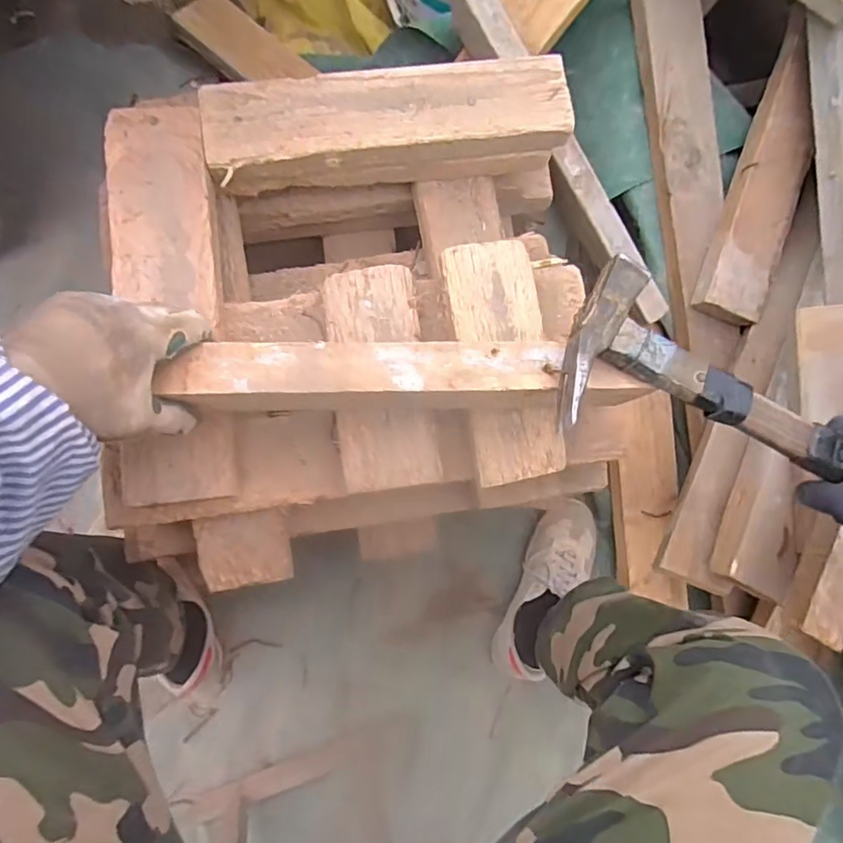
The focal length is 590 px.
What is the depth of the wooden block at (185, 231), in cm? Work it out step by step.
Edges: (197, 107), (215, 334)
True size ≈ 22.3 cm
Size in the image = √((215 - 197)² + (334 - 107)²) = 228 px
Distance from the camera = focal length × true size / size in the image = 590 × 22.3 / 228 = 57.7 cm
